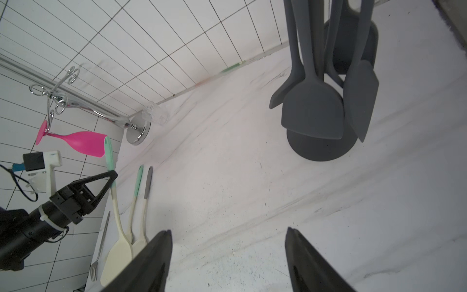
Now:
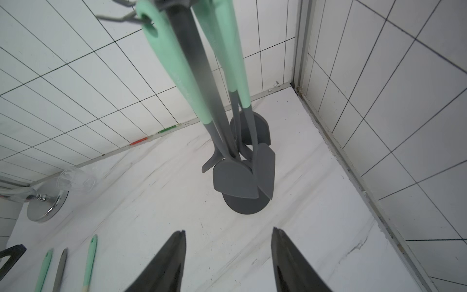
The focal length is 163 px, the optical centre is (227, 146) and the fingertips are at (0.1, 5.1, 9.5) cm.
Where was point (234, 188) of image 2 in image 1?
[309, 125]
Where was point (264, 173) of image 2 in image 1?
[356, 104]
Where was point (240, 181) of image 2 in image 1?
[320, 113]
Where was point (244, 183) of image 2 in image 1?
[326, 117]
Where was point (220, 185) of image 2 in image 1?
[291, 119]
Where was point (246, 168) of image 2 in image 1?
[334, 93]
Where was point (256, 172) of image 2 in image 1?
[348, 100]
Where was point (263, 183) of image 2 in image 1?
[353, 117]
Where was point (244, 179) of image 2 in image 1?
[327, 110]
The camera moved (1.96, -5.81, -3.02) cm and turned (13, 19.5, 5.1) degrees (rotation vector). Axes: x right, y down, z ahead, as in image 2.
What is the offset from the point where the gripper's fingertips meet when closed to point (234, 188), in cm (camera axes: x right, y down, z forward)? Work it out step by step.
Same point in image 1: (309, 125)
Lens distortion: small, but non-square pixels can throw off triangulation
Depth by eye: about 32.4 cm
Right of the camera: about 1.4 cm
Down from the camera: about 7.9 cm
From the fingertips = (right, down, depth) - fingertips = (1.4, 7.9, 32.4) - (0.1, 5.1, 9.5) = (1.3, 2.8, 22.9) cm
Would closing now pinch that exact spot? no
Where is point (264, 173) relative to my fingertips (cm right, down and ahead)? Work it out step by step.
Same point in image 1: (356, 104)
Lens distortion: small, but non-square pixels can throw off triangulation
Depth by eye: about 31.3 cm
Right of the camera: about 7.1 cm
Down from the camera: about 4.9 cm
From the fingertips = (right, down, depth) - fingertips = (7.1, 4.9, 31.3) - (0.1, 5.1, 9.5) = (7.0, -0.2, 21.8) cm
Would closing now pinch that exact spot? no
